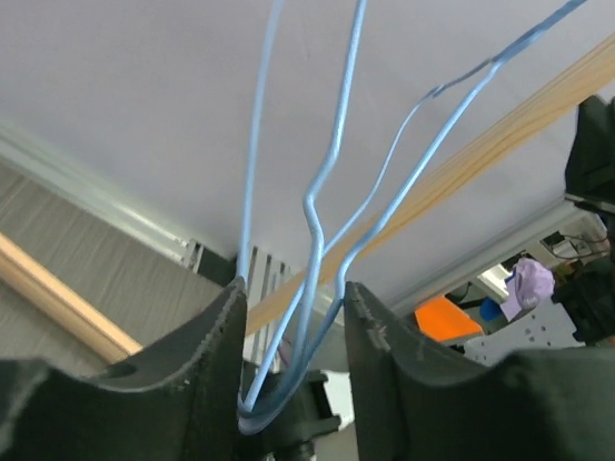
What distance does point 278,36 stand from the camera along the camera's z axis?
0.51 metres

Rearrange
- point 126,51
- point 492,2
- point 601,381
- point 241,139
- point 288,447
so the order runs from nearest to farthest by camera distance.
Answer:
point 601,381
point 288,447
point 492,2
point 126,51
point 241,139

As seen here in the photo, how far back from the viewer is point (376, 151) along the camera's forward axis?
613mm

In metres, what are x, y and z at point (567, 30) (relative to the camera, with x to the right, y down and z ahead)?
(0.298, -0.229, 0.494)

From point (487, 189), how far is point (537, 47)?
204 mm

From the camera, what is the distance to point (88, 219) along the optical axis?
561 millimetres

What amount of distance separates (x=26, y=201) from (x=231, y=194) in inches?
10.73

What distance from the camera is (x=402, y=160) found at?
0.62 metres

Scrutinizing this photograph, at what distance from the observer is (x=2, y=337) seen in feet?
1.38

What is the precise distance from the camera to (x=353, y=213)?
2.249ft

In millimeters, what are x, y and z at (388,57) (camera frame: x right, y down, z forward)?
(98, -209, 525)

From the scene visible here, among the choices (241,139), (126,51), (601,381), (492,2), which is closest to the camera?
(601,381)

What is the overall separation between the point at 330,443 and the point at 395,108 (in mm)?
474

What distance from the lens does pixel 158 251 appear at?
0.61 meters

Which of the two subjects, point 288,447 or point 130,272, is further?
point 130,272

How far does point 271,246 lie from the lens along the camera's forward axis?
751mm

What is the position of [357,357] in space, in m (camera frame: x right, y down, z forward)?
(0.013, 0.032, 0.111)

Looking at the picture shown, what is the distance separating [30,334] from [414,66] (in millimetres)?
520

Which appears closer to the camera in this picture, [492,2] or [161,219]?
[492,2]

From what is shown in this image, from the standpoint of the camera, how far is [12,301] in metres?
0.44

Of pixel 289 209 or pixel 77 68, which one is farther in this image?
pixel 289 209

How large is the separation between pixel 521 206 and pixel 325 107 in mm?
337

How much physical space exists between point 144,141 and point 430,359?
615 millimetres
